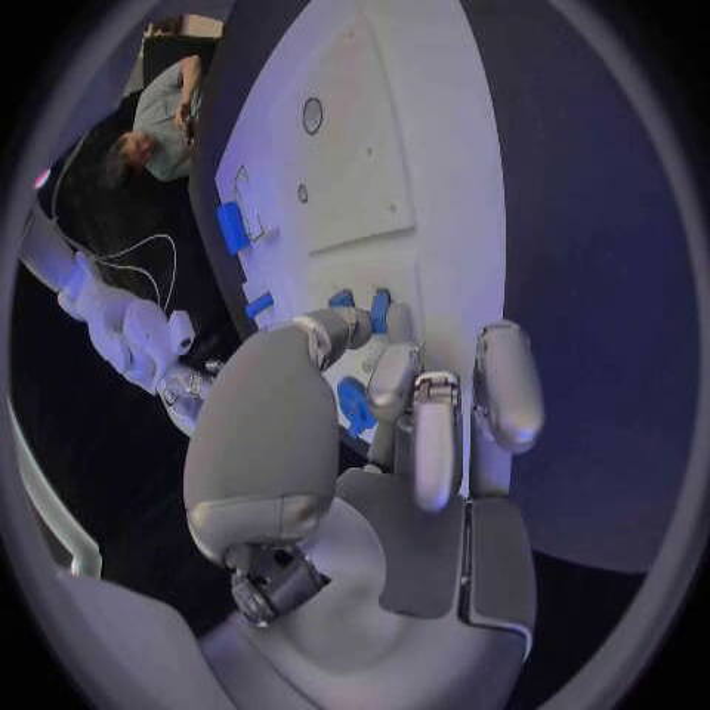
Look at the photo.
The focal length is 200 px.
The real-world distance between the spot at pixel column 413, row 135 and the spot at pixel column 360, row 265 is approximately 78 mm.
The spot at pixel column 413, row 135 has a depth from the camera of 80 mm.
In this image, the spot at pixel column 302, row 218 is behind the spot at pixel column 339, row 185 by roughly 38 mm.
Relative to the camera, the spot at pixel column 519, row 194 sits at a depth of 64 mm.
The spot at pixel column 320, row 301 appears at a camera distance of 193 mm.
